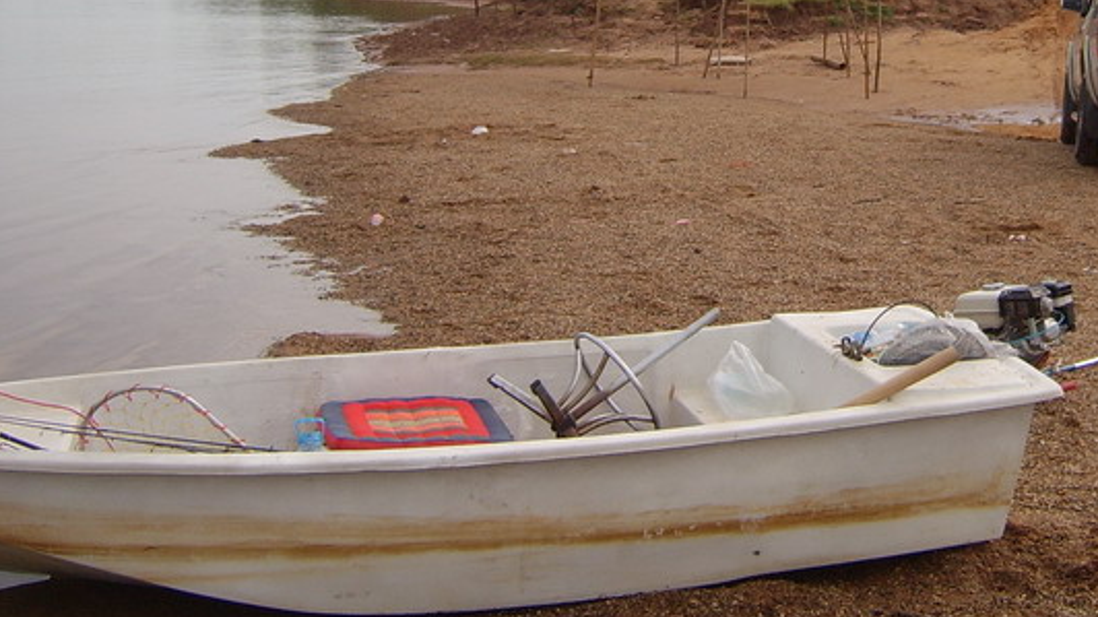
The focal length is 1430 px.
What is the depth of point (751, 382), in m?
4.95
